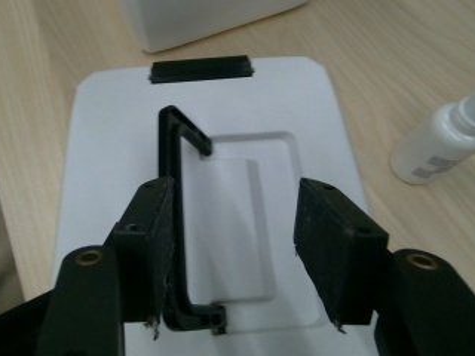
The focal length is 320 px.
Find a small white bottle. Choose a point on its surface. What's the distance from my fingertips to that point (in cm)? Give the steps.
Where the fingertips would meet: pixel (228, 196), depth ~ 11.2 cm
Small white bottle: pixel (456, 132), depth ~ 16.7 cm
Ahead = object depth - fingertip depth = 16.7 - 11.2 = 5.5 cm
Right of the fingertips ~ 12.4 cm
Down from the fingertips ~ -3.0 cm
Straight-line distance = sqrt(ahead**2 + right**2 + down**2) = sqrt(5.5**2 + 12.4**2 + (-3.0)**2) = 13.9 cm
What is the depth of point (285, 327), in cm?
16.1
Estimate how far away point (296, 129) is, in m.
0.20
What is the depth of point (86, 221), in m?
0.18
